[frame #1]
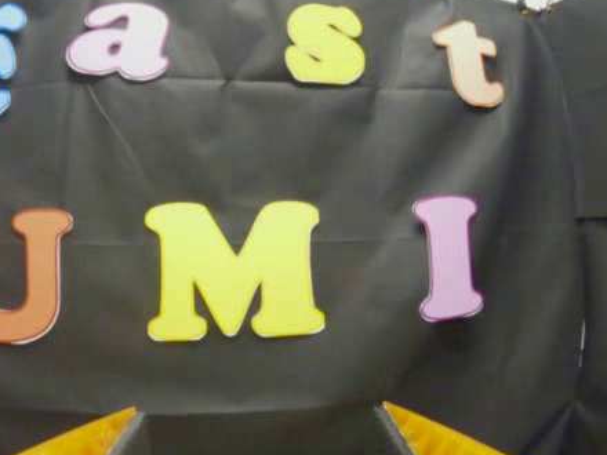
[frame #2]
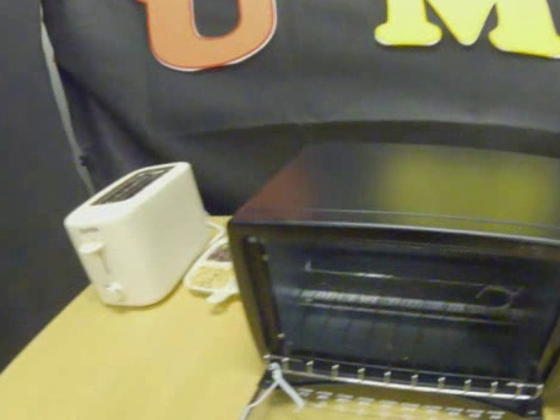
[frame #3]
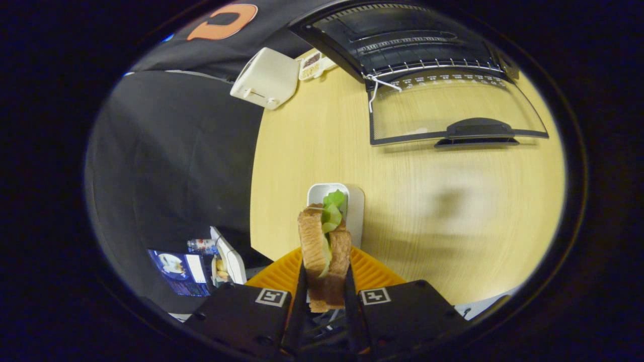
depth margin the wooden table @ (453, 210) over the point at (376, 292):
9 cm
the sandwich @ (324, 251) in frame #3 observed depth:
10 cm
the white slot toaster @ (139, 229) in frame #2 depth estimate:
48 cm
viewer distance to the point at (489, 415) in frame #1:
93 cm
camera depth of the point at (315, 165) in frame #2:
41 cm
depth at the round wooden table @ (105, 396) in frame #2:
37 cm
